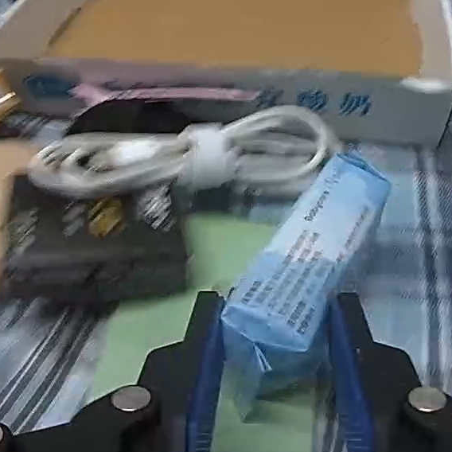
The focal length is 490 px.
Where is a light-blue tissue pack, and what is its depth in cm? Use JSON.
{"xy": [313, 263], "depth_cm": 12.8}
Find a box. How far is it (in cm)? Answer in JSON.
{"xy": [246, 21], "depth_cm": 29.6}
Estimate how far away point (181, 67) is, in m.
0.206
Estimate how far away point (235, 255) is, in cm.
17.9
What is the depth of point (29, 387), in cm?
13.9
